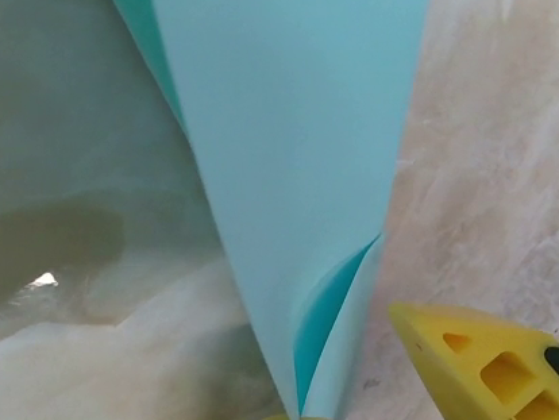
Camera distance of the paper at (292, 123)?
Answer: Approximately 11.6 centimeters
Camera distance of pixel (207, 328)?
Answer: Approximately 12.7 centimeters
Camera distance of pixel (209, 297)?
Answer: Approximately 12.2 centimeters
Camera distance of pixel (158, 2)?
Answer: Approximately 8.4 centimeters
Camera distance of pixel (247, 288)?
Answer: Approximately 13.0 centimeters
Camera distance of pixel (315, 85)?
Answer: Approximately 11.5 centimeters
